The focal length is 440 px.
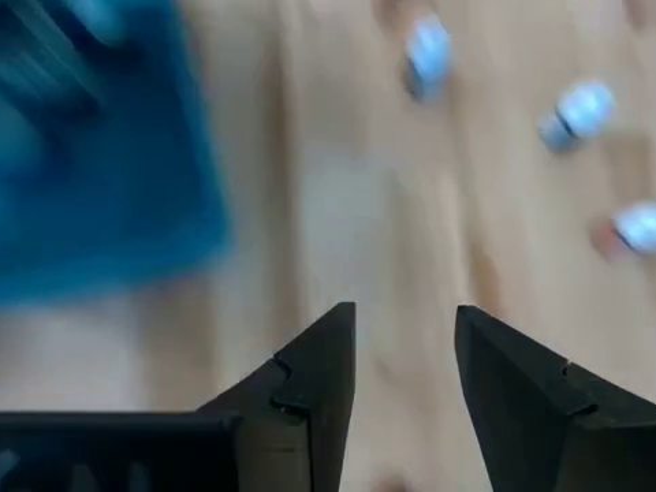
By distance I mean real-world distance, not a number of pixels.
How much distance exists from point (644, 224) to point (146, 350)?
0.252 meters

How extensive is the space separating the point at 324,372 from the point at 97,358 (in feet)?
0.636

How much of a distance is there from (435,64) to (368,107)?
4.6cm

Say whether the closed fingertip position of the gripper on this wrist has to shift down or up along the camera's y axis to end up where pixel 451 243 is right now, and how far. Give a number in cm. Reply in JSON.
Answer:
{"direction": "up", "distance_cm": 2.1}

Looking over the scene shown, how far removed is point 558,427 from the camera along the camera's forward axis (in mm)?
59

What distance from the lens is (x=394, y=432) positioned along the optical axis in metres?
0.214

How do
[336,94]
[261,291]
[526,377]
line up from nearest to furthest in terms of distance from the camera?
[526,377] → [261,291] → [336,94]

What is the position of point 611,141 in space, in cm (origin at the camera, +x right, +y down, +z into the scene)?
(17.1, -6.3, 25.0)

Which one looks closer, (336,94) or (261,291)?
(261,291)

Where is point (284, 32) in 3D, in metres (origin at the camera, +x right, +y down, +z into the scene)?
(-0.025, -0.127, 0.268)

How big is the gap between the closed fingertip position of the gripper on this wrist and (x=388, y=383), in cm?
12.3

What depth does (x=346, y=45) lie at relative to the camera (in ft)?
0.871

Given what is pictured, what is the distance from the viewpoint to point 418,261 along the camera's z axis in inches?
9.24

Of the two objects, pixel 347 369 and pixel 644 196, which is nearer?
pixel 347 369

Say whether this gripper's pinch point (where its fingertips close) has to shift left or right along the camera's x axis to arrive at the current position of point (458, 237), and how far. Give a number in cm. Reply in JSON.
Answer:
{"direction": "right", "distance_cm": 5.0}

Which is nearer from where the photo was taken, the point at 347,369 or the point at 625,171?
the point at 347,369

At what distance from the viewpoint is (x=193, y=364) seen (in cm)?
22.4

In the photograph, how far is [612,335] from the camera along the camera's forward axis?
22.4 centimetres

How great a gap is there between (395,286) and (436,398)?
0.060 m

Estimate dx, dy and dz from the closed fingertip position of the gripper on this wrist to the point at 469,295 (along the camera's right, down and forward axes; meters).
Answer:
(0.054, 0.007, 0.123)

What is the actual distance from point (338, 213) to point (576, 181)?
0.140 meters

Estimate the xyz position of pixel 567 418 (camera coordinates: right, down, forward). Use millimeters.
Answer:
(33, 24, 57)

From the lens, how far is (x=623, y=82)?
0.852 feet

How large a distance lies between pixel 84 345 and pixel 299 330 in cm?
10.5

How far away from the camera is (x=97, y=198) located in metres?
0.244

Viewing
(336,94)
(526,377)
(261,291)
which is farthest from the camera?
(336,94)

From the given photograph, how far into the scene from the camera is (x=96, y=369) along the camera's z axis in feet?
0.736
